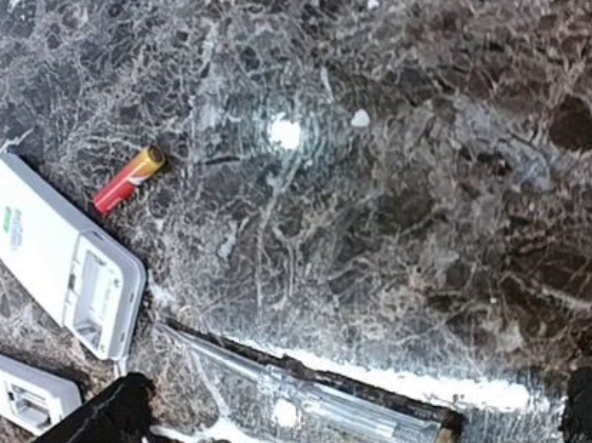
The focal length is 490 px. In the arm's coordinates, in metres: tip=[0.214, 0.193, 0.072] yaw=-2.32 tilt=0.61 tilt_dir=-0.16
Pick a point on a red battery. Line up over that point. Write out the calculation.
Red battery: at (146, 165)
Where the gripper would land: (426, 333)
Offset right in the image ≈ -0.113 m
Offset up in the image ≈ 0.058 m
Image right, in the arm's axes = (cos(yaw), sin(yaw)) = (cos(-2.32), sin(-2.32)) = (-0.681, -0.732)
Image up, in the arm's axes = (-sin(yaw), cos(yaw)) = (0.732, -0.681)
Move = offset right * image right + offset up * image up = -0.113 * (-0.681, -0.732) + 0.058 * (0.732, -0.681) = (0.119, 0.043) m
Target = tip + move = (0.214, 0.193) + (0.119, 0.043) = (0.333, 0.236) m
Length of the move = sqrt(0.119^2 + 0.043^2) = 0.127 m
Lined up before moving (within 0.02 m)? 0.127 >= 0.02, so no
